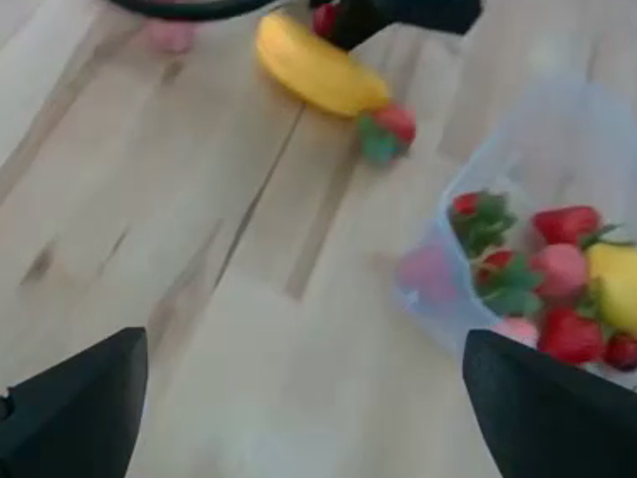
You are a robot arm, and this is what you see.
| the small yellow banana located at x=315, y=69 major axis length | 3 in |
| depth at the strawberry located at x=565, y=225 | 12 in |
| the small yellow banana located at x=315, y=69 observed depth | 13 in |
